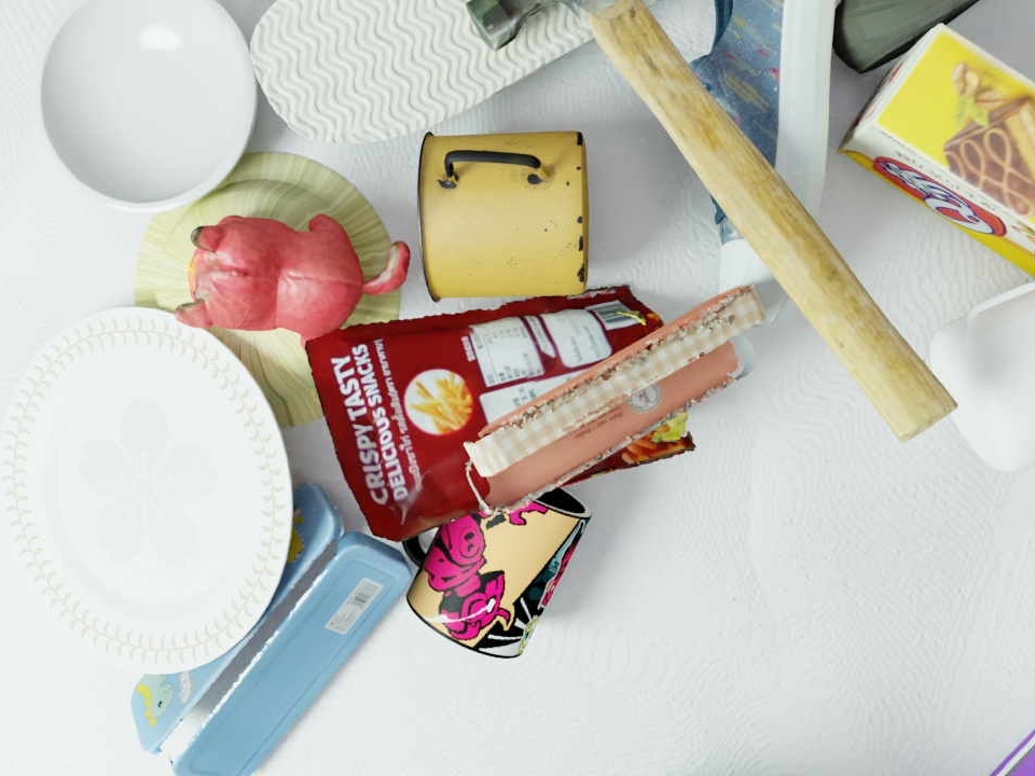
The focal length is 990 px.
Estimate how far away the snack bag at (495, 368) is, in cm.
57.5
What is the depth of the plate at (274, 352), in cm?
64.5
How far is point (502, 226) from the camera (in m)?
0.532
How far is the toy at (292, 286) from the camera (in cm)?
57.5
